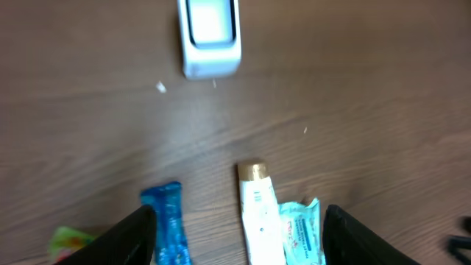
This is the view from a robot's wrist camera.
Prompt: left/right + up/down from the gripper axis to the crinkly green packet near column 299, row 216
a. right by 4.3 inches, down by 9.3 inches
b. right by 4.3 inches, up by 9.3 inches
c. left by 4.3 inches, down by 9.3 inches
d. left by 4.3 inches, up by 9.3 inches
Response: a

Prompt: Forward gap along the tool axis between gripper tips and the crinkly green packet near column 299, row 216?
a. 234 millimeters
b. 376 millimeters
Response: a

